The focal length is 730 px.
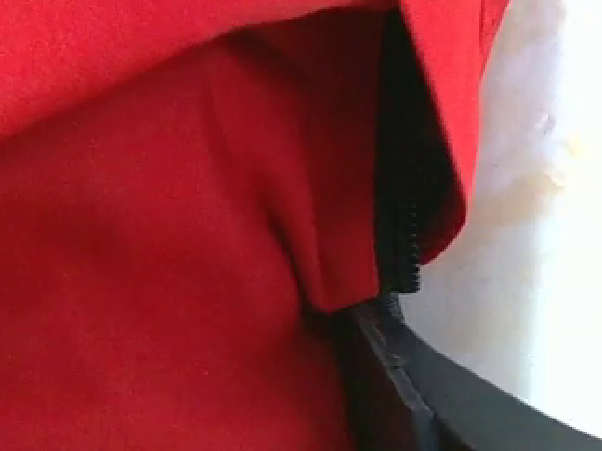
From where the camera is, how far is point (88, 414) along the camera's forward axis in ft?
0.291

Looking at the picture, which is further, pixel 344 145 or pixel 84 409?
pixel 344 145

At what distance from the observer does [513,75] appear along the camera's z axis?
0.142m

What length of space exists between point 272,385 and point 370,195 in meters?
0.035

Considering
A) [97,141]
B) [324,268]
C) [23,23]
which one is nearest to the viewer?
[23,23]

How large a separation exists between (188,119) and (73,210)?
0.021 metres

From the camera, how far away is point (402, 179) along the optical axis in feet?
0.399

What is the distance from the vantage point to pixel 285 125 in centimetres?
11.3

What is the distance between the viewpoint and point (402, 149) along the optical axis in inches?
4.79

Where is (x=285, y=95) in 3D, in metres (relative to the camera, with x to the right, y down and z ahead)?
(-0.003, -0.020, 0.113)

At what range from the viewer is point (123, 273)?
9.6cm

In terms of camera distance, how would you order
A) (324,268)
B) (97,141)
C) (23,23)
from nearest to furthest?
(23,23) → (97,141) → (324,268)

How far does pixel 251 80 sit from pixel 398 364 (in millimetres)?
46

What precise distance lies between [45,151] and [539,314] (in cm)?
10.3

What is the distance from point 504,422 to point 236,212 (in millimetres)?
46

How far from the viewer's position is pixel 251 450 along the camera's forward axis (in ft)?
0.327

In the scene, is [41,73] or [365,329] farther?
[365,329]

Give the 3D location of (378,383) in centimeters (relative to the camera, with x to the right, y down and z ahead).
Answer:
(1.0, 2.1, 9.8)

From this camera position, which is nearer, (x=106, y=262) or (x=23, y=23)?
(x=23, y=23)

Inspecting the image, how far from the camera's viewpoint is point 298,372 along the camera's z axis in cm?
11.0

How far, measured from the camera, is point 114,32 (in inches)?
2.95

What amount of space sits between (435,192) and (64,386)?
67mm

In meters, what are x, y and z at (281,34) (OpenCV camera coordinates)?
(-0.003, -0.030, 0.112)
